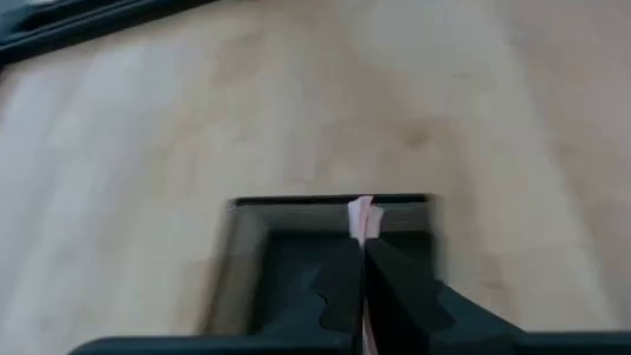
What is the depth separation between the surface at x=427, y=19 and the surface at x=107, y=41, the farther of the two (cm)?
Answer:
roughly 12.9 cm
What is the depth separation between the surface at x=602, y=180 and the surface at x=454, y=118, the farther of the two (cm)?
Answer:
roughly 4.6 cm
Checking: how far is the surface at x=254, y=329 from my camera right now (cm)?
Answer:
roughly 20.8 cm
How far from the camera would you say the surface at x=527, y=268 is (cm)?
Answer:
roughly 18.4 cm
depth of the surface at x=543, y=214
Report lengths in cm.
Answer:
roughly 19.4 cm
